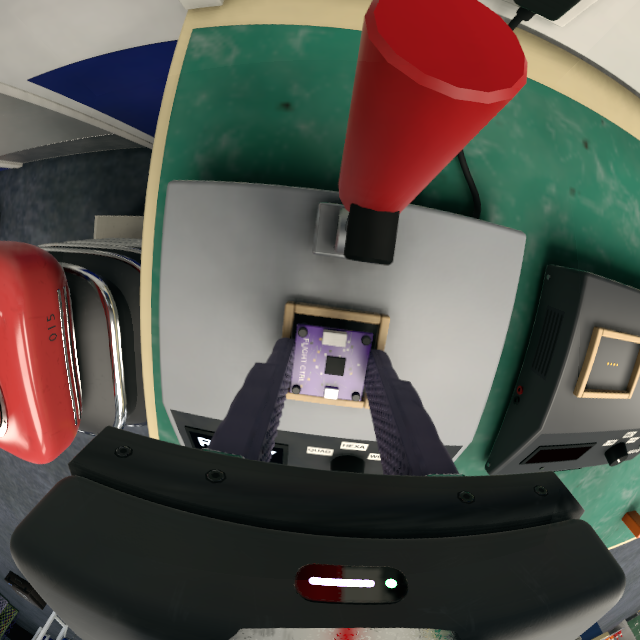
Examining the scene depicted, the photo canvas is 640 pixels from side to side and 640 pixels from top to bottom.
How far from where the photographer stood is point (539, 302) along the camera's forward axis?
25.5 centimetres

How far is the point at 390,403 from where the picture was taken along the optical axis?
13.5 cm

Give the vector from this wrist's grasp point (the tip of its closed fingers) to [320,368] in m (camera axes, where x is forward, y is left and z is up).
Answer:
(-0.004, 0.006, -0.004)

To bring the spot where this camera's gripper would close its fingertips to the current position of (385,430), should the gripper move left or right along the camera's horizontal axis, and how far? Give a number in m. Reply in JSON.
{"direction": "right", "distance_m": 0.021}

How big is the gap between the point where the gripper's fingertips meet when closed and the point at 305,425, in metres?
0.059

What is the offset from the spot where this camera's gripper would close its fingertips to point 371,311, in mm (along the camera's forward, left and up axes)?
(3, -26, 32)

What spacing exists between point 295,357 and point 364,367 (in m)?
0.043

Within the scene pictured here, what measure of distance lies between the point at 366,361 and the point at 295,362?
0.044 metres

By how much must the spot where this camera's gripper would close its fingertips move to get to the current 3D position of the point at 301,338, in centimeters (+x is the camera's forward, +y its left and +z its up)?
(-0.8, 1.8, 1.5)

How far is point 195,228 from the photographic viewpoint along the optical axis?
0.199 metres

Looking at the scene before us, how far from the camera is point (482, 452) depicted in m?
0.305

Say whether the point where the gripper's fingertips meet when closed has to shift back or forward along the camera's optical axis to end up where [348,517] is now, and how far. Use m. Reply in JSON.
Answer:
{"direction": "back", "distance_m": 0.147}

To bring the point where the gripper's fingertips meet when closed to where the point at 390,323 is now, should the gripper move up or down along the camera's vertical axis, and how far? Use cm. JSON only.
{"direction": "up", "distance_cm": 2.4}

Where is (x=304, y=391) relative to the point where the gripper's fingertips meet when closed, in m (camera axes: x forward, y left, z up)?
(0.001, 0.016, -0.019)

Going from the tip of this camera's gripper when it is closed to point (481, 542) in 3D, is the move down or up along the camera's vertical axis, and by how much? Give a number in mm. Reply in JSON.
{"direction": "down", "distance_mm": 19}

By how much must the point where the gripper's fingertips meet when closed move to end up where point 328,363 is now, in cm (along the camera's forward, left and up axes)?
(-0.6, 0.1, 0.0)

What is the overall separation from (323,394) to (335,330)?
0.043 meters

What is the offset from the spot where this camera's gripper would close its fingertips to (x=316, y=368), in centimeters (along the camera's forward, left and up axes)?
(-0.4, 0.9, -0.4)

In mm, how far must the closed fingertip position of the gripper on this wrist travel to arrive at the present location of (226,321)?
74

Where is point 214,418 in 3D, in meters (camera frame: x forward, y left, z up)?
(0.236, 0.080, -0.075)
